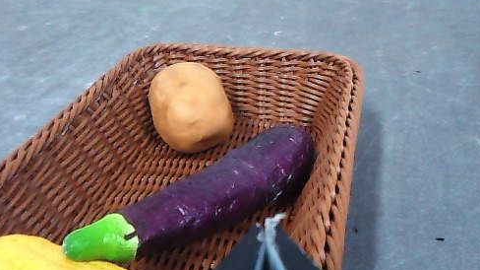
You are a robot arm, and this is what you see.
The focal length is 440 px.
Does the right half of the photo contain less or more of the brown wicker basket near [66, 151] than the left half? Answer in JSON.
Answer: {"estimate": "less"}
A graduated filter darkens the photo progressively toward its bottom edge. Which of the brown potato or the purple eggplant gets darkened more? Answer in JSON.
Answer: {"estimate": "the purple eggplant"}
